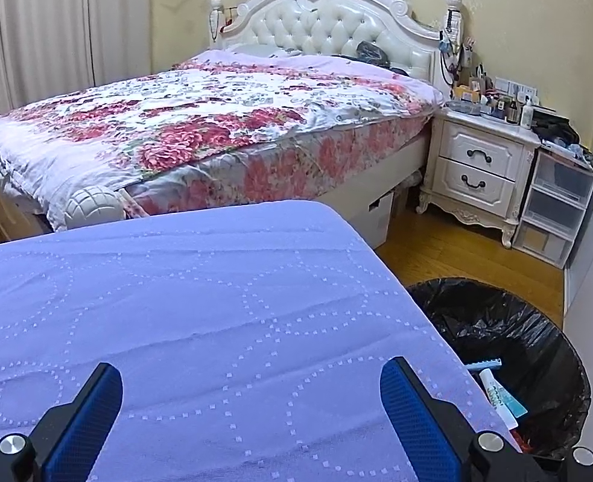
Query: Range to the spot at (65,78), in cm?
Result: About 223.3 cm.
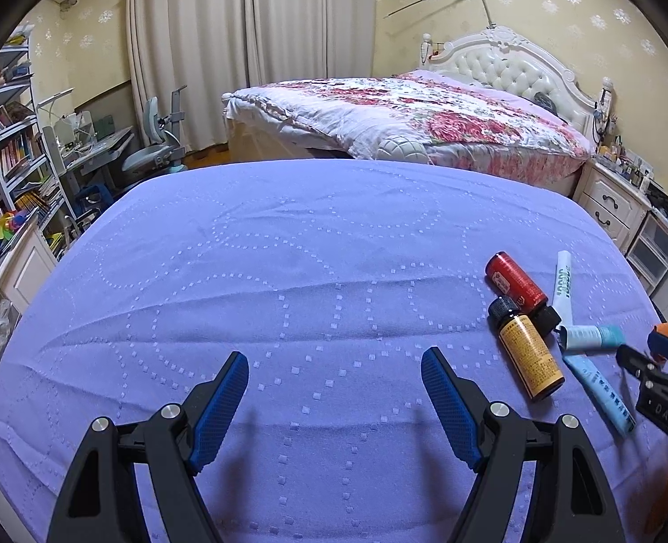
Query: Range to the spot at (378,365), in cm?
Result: About 14.3 cm.
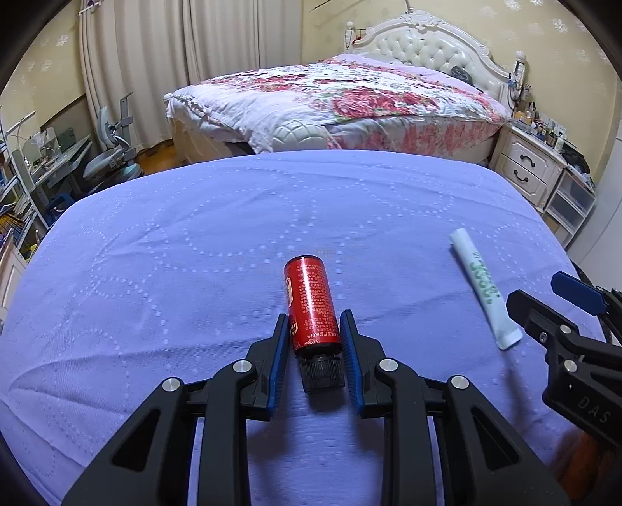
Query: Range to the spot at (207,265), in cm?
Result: About 16.1 cm.
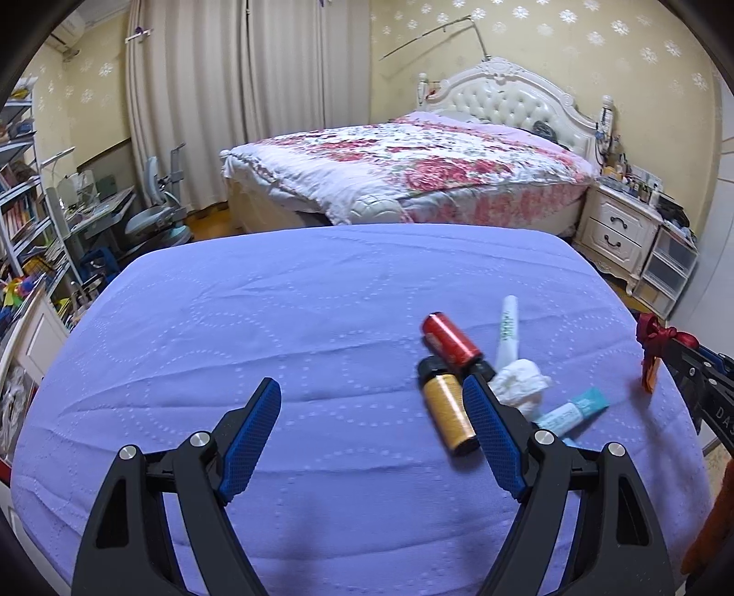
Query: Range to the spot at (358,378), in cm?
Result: About 19.9 cm.
